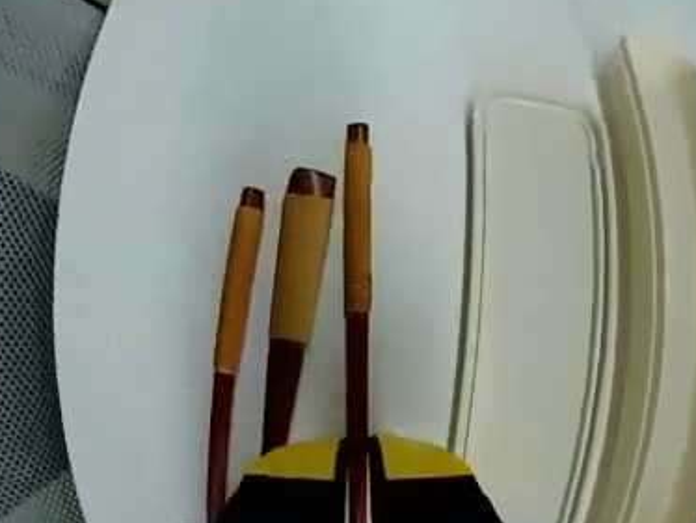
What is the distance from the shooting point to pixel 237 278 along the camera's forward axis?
0.413ft

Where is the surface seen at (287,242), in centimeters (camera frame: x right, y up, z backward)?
(-1.9, 0.6, -12.6)

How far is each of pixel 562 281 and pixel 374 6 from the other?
0.439 ft

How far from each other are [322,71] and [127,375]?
0.138 meters

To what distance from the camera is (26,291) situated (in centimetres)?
13.7

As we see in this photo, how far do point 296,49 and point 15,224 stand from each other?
0.488 feet

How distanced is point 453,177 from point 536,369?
0.074 meters

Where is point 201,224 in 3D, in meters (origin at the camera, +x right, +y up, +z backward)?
(-0.052, 0.013, -0.134)

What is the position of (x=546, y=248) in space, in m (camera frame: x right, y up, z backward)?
(0.070, 0.005, -0.127)

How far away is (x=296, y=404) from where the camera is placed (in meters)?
0.125

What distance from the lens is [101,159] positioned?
13.9 cm

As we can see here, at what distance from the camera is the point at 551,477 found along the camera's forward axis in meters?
0.117

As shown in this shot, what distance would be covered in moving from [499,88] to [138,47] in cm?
16.0

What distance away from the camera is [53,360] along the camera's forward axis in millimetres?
148

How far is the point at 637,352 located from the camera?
4.44 inches

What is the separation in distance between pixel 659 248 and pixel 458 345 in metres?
0.085

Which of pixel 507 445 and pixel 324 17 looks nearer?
pixel 507 445

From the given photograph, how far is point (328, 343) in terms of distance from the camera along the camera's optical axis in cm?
12.7

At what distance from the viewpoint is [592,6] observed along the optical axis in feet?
0.462
